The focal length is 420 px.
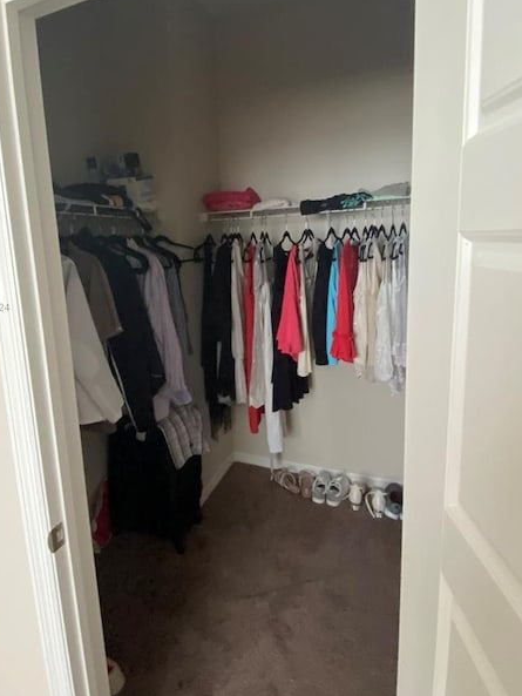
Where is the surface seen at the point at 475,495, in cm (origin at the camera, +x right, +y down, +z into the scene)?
(28, 19, 59)

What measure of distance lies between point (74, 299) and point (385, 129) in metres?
1.87

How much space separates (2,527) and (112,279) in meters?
1.03

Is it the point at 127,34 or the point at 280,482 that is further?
the point at 280,482

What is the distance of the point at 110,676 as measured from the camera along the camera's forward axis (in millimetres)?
1517

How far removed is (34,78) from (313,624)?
2065 mm

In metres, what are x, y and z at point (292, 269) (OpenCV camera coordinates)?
(0.16, -0.43, 2.18)

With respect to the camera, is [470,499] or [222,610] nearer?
[470,499]

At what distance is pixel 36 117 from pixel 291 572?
2082mm

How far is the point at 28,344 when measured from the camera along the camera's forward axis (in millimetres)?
825

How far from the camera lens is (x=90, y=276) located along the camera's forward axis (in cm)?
165

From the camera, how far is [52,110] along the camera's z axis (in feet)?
5.92

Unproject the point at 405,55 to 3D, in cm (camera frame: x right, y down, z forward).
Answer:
(76, -156, 213)

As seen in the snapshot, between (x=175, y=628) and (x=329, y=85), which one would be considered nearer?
(x=175, y=628)

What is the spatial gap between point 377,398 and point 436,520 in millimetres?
1950

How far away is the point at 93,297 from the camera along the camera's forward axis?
5.41 feet

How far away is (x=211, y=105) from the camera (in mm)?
2438

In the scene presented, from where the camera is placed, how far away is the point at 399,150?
87.7 inches

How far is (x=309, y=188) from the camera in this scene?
8.00 feet

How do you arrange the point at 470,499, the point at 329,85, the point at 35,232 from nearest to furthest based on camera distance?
1. the point at 470,499
2. the point at 35,232
3. the point at 329,85

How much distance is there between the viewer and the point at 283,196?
250cm

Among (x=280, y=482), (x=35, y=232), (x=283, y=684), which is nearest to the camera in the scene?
(x=35, y=232)

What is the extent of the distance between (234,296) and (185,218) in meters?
0.53
